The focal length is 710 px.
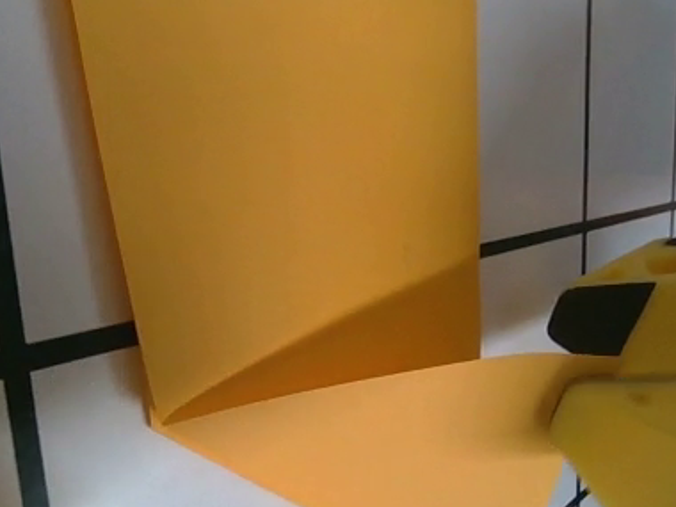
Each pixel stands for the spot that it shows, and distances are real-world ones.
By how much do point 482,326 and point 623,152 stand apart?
114 mm

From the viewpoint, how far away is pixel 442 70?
171 mm

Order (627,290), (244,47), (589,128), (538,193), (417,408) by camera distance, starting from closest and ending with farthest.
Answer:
(244,47) → (417,408) → (627,290) → (538,193) → (589,128)

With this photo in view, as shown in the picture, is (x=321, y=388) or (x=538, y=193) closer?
(x=321, y=388)

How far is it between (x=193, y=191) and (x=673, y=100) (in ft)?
0.860

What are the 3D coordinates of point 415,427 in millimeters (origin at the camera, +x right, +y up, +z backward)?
(17, -38, -152)

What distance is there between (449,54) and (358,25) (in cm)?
3.4

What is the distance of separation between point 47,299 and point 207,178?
0.034m

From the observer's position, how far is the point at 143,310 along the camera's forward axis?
0.108 m

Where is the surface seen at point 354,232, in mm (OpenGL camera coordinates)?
(3, 4, -149)

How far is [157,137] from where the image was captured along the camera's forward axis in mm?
111

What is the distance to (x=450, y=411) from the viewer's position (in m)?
0.153

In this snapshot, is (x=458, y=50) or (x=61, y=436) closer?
(x=61, y=436)

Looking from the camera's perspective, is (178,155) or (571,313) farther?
(571,313)

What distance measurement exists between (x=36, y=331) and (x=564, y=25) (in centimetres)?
18.6

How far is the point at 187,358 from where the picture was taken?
0.115 metres

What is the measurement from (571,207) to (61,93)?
17.8cm

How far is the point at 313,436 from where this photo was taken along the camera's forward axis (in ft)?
0.451

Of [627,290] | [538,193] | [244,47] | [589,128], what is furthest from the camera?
[589,128]

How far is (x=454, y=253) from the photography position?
7.03 inches

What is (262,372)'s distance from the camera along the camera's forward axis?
0.422ft

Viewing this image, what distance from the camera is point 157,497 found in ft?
0.369

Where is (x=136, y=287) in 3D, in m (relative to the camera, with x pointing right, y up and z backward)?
(-0.031, -0.005, -0.108)
